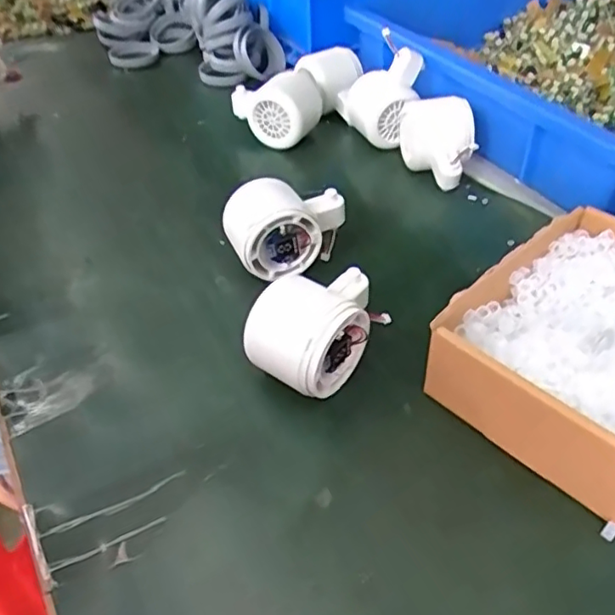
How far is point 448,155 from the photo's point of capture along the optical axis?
489 mm

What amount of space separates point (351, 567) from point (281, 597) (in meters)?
0.03

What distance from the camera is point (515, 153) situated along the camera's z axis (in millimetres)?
493

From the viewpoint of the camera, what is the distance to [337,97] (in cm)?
59.1

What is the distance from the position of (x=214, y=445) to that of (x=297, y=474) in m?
0.05

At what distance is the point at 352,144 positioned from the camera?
60.2 cm

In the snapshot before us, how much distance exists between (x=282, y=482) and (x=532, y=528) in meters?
0.12

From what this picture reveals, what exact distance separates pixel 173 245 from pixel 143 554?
0.24m

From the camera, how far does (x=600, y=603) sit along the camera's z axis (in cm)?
26.7

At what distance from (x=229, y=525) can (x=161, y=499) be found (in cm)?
3.7

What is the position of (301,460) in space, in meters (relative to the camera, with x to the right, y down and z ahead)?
(-0.003, 0.082, 0.321)

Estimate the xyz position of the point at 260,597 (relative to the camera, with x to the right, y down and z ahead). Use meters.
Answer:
(-0.021, 0.128, 0.266)

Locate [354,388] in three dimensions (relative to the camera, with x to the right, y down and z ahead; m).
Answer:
(0.028, 0.048, 0.354)

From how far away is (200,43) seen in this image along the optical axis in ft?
2.42

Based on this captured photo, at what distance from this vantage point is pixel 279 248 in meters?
0.41

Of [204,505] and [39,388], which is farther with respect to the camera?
[39,388]

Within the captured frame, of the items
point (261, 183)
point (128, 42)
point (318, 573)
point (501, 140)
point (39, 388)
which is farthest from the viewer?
point (128, 42)

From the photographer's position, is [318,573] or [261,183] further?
[261,183]

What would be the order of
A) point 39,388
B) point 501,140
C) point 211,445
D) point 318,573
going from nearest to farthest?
1. point 318,573
2. point 211,445
3. point 39,388
4. point 501,140

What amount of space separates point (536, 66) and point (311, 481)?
52.9cm

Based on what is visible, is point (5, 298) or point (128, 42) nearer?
point (5, 298)

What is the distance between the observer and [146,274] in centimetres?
43.0

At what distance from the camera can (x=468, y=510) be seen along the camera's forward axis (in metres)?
0.30
